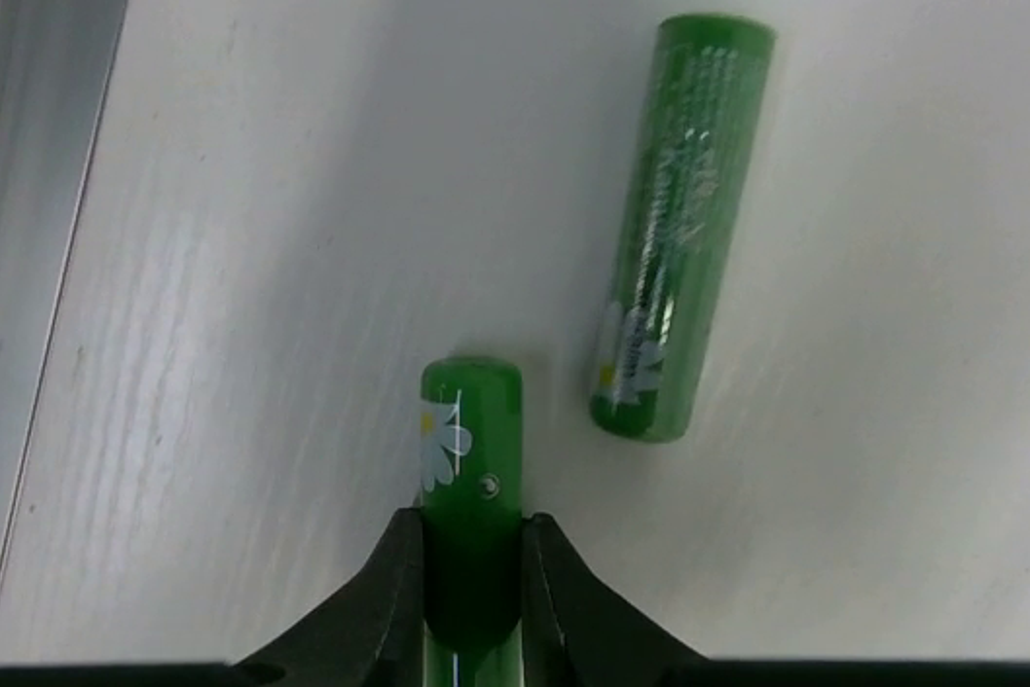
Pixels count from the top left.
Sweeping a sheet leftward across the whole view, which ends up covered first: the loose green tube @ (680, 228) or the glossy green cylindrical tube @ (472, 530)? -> the loose green tube
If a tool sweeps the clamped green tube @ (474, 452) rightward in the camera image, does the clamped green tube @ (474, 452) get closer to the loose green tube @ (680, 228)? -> yes
